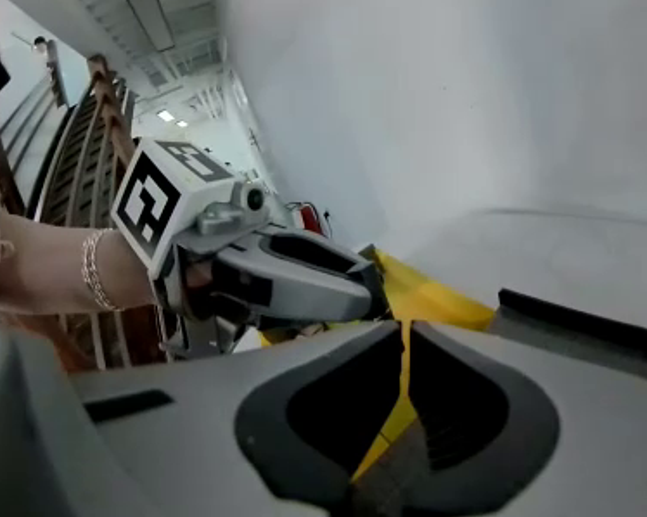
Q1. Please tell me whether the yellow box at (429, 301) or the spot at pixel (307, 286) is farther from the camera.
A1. The yellow box at (429, 301)

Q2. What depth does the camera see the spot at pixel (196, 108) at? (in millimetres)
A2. Around 4007 mm

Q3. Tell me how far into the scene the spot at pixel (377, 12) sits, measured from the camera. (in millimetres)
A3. Around 390 mm

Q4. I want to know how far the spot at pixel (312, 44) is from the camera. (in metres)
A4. Around 0.711 m

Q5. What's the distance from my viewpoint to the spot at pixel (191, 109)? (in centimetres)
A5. Around 399.4 cm

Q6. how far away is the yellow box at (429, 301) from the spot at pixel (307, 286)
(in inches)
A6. Around 7.8 in

